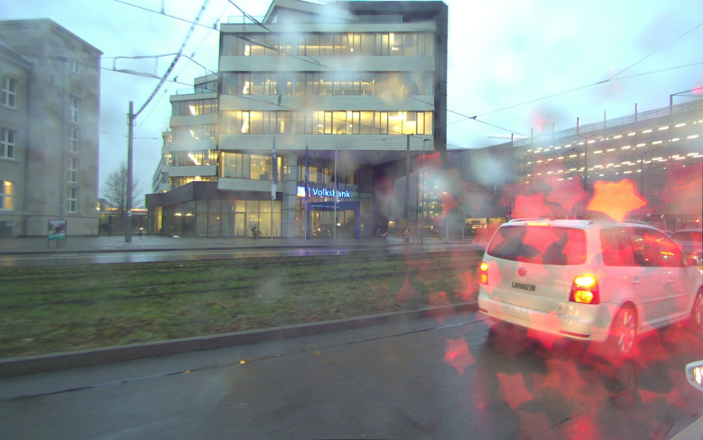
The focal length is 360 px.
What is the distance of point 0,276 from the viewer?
860 cm

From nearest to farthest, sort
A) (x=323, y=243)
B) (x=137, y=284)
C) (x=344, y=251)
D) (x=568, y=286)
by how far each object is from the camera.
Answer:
(x=568, y=286) → (x=137, y=284) → (x=344, y=251) → (x=323, y=243)

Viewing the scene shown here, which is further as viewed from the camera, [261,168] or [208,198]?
[261,168]

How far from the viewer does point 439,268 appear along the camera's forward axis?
1123 centimetres

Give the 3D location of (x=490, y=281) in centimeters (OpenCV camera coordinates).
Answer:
(188, 78, 497)

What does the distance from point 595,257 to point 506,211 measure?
44079 millimetres

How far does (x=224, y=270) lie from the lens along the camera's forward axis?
33.7 ft

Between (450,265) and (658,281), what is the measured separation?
290 inches

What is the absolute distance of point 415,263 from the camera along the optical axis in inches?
517

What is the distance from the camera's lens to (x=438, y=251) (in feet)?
62.1

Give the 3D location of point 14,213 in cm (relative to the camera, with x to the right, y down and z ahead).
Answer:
(-2436, -60, 2584)

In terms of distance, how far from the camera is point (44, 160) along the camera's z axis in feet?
86.9

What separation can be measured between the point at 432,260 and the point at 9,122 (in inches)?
1214

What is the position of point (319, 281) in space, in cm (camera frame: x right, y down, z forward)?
(-79, 129, 823)

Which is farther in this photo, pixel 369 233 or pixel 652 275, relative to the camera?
pixel 369 233

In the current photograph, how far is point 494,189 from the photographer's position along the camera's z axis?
134 feet

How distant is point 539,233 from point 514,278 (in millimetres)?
627

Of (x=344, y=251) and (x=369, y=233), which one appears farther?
(x=369, y=233)

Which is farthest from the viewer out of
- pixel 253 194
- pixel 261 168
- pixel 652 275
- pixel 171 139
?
pixel 171 139

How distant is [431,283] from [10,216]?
103 ft

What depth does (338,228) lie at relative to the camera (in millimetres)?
44783

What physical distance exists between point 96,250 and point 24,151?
18.0 metres

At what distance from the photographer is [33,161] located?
26557 mm
